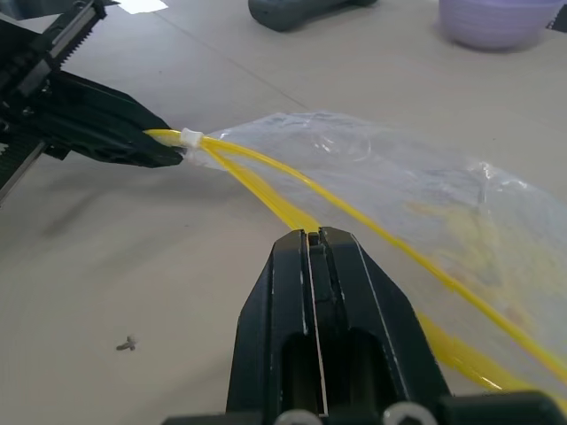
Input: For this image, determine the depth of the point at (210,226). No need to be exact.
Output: Somewhere near 20 centimetres.
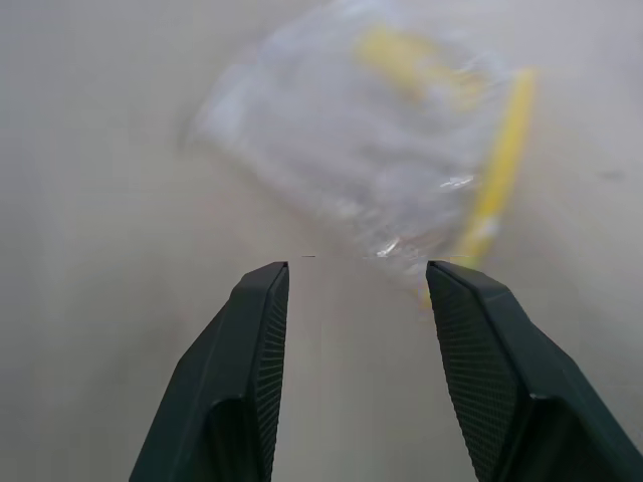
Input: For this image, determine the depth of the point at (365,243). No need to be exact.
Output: Somewhere near 16 centimetres.
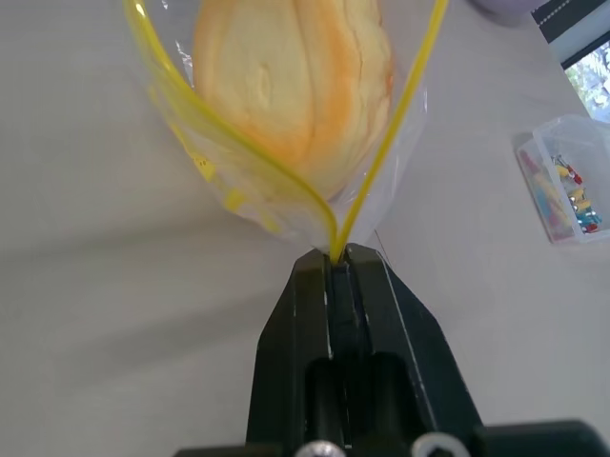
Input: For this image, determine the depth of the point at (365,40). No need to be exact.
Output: Somewhere near 11 centimetres.
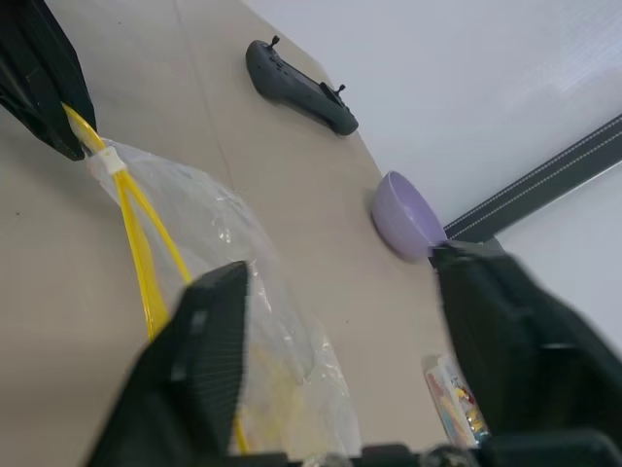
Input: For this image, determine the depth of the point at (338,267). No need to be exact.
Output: Somewhere near 36 centimetres.
